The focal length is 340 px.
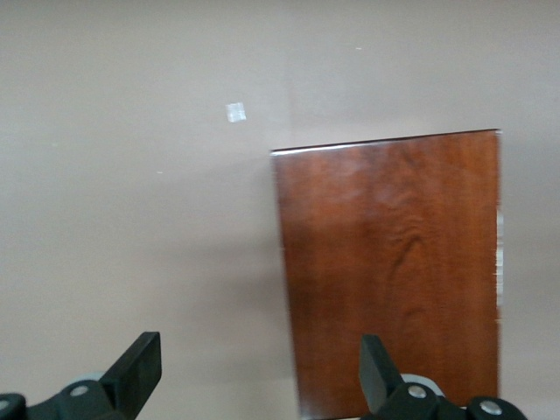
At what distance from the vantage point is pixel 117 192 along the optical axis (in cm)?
58.8

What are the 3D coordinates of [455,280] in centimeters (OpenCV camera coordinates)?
(20.5, 7.9, 40.0)

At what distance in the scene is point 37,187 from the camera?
58.5 centimetres

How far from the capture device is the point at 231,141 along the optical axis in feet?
1.893

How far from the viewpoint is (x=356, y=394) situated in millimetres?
421

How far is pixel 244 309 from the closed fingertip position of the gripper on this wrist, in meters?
0.476

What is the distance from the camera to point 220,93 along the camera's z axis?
565mm

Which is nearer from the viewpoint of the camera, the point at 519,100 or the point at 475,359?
the point at 475,359

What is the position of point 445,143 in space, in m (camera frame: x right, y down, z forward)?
(0.181, -0.079, 0.375)

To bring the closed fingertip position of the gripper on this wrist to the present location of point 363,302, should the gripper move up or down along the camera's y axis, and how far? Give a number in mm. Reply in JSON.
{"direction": "down", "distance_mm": 43}

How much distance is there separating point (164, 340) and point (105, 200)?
27.8cm

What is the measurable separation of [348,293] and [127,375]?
0.313 m

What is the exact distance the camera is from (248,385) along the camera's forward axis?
646 millimetres

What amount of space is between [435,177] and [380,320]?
0.591 feet

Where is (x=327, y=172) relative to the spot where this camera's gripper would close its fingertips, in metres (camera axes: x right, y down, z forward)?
(0.060, -0.108, 0.213)

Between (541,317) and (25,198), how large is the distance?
3.156ft

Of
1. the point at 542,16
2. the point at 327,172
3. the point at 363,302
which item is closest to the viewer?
the point at 327,172

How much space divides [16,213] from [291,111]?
1.690 ft

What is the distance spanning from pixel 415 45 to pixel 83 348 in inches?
31.54

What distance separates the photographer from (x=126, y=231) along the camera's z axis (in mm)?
599

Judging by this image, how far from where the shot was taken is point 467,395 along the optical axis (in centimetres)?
42.5

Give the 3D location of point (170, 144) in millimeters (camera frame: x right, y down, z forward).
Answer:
(-192, -118, 577)

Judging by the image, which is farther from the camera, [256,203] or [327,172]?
[256,203]

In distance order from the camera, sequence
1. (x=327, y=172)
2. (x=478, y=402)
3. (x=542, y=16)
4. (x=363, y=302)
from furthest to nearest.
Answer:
1. (x=542, y=16)
2. (x=363, y=302)
3. (x=327, y=172)
4. (x=478, y=402)

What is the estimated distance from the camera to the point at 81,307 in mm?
620

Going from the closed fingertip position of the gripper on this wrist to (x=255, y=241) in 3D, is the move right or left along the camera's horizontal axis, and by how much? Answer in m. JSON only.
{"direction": "left", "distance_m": 0.037}
